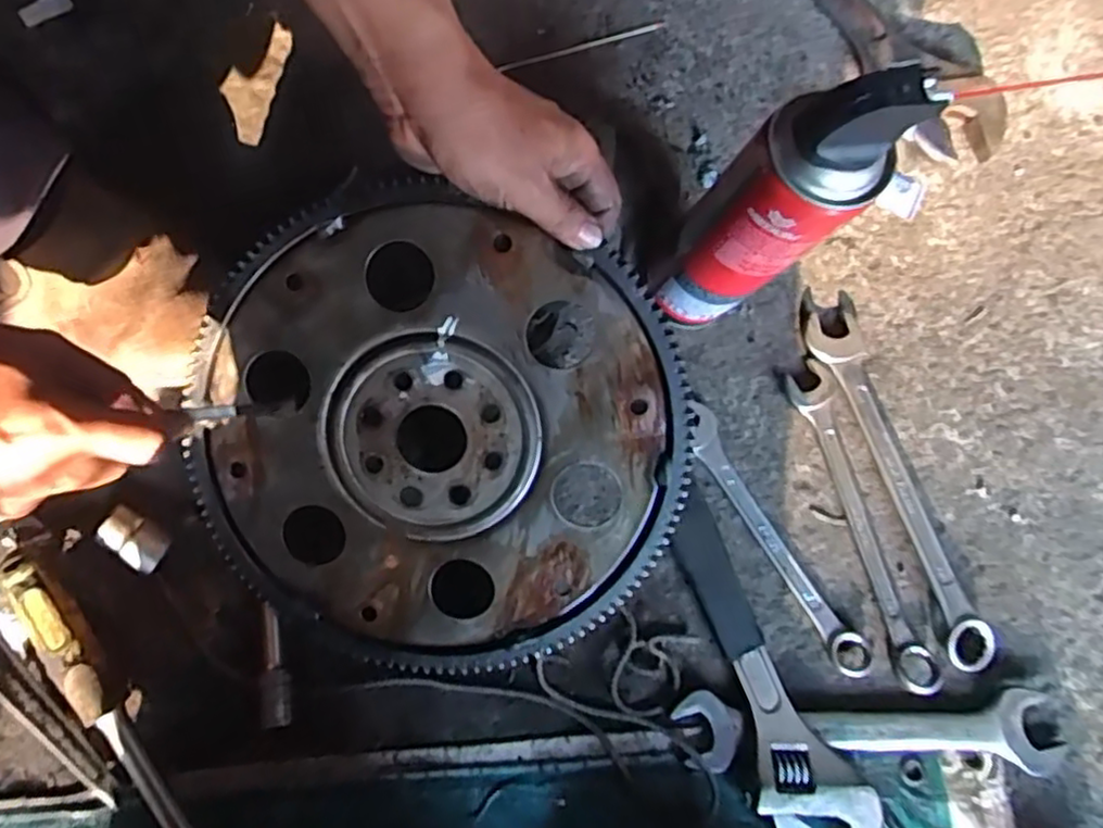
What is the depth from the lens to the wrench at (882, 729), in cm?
47.2
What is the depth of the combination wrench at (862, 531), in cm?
50.5
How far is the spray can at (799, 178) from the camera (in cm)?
42.2
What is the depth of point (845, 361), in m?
0.508
